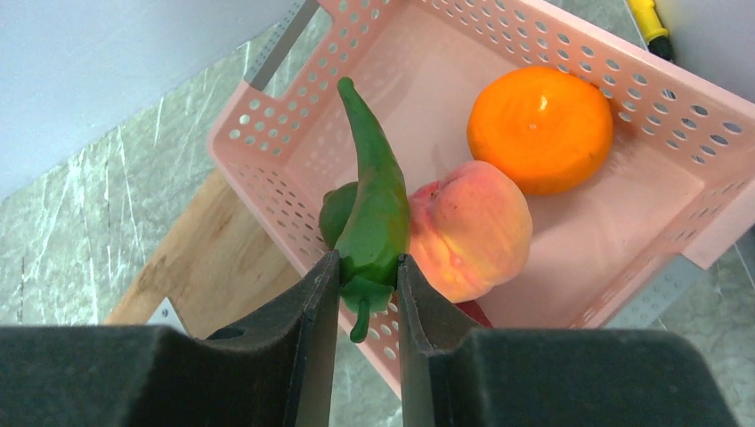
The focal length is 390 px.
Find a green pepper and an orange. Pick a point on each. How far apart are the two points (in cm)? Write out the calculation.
Green pepper: pixel (373, 240), depth ≈ 14.9 cm
Orange: pixel (541, 124), depth ≈ 22.0 cm
Gap across the image ≈ 11.3 cm
Depth gap = 22.0 − 14.9 = 7.1 cm
Distance = √(gap across the image² + depth gap²) = √(11.3² + 7.1²) = 13.3 cm
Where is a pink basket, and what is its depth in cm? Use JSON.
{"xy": [664, 205], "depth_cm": 23.3}
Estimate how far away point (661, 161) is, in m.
0.237
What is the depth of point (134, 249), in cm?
46.5
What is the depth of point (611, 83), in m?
0.211
